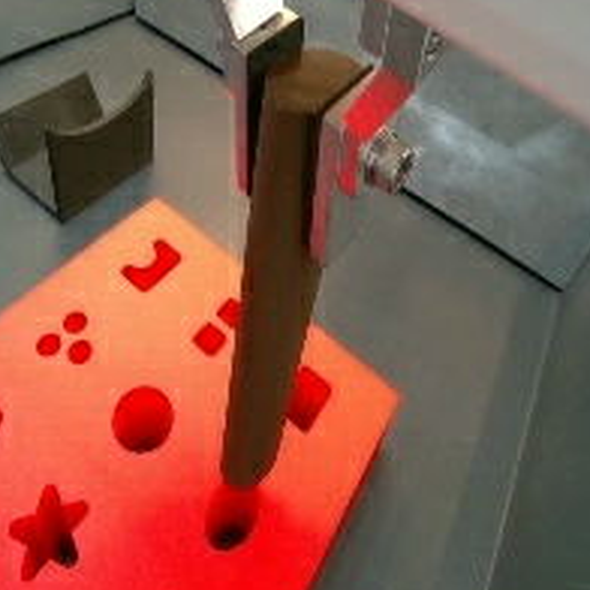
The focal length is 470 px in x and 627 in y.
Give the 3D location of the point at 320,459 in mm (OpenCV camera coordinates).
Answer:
(15, 74, 283)

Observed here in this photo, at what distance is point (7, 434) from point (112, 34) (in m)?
0.52

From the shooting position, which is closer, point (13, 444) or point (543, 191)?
point (13, 444)

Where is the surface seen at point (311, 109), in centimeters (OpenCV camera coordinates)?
(0.4, -3.6, 12.4)

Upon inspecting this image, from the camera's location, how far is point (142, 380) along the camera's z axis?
0.946ft

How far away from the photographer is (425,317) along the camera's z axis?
441mm

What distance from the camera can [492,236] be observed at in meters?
0.52

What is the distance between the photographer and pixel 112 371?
11.34 inches

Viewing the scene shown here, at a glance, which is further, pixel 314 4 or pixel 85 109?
pixel 314 4

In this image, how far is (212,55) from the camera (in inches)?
24.88

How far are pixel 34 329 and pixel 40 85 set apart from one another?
0.35 m

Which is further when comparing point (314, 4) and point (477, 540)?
point (314, 4)

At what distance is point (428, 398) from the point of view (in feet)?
1.28

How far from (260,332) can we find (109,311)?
0.595ft

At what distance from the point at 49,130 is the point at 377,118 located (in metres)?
0.35

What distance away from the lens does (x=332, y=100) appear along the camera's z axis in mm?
130

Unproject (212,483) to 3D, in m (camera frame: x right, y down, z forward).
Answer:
(-0.047, 0.079, 0.262)

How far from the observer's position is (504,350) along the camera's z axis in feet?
1.43

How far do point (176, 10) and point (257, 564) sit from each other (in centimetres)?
59.2

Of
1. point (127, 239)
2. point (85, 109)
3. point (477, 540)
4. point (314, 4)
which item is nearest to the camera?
point (477, 540)

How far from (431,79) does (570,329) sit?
256 millimetres

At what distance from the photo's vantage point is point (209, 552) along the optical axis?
24.1 cm

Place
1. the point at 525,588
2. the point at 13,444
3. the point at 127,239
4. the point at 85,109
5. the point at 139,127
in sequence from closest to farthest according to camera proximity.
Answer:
the point at 13,444 → the point at 525,588 → the point at 127,239 → the point at 139,127 → the point at 85,109
